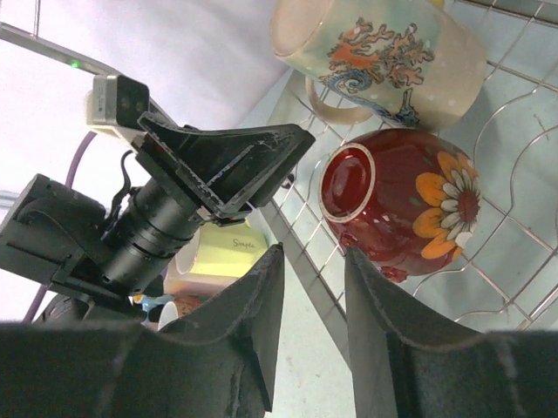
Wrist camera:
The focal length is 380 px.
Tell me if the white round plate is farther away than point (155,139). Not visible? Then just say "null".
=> null
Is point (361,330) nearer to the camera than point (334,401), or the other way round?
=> point (361,330)
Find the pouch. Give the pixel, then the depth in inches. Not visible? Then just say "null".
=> null
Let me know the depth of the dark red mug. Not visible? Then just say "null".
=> approx. 8.8 inches
